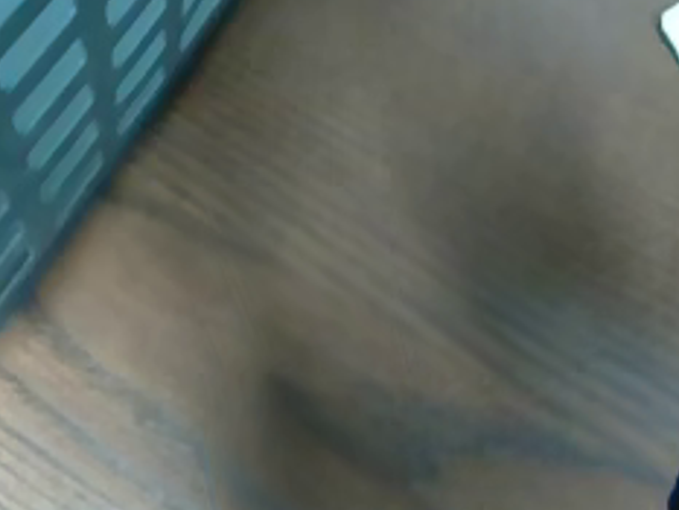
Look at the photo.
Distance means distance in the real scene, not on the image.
pixel <103, 65> → pixel <493, 255> length:
157 mm
pixel <249, 482> to pixel <316, 214> straight line:
93 mm
camera range to pixel <424, 380>:
320 mm
pixel <249, 482> depth value:
304 mm
camera depth of pixel <103, 65>:
240 mm
pixel <316, 214> distance from viewpoint:
336 mm
